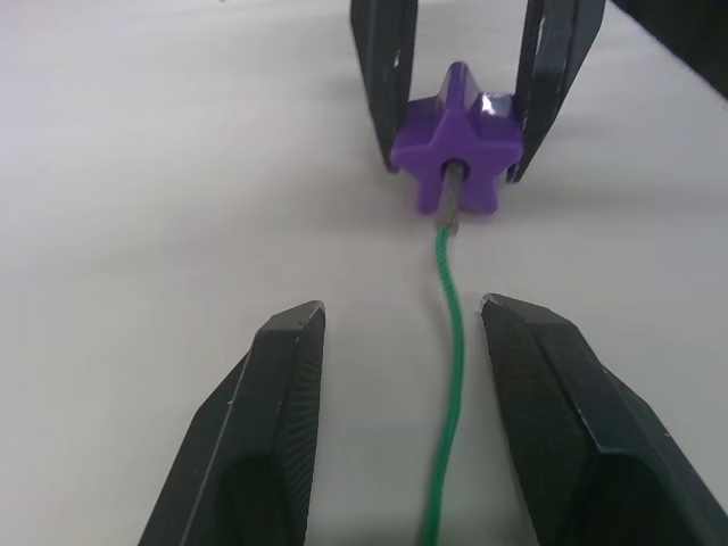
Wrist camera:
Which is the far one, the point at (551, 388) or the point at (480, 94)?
It would be the point at (480, 94).
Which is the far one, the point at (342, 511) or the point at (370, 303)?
It would be the point at (370, 303).
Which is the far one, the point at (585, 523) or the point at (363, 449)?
It would be the point at (363, 449).
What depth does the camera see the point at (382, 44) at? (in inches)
Roughly 4.4 inches.
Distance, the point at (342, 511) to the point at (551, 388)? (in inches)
It's about 1.6 inches.
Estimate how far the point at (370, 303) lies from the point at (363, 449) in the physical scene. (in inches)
Around 1.4 inches, point to point.
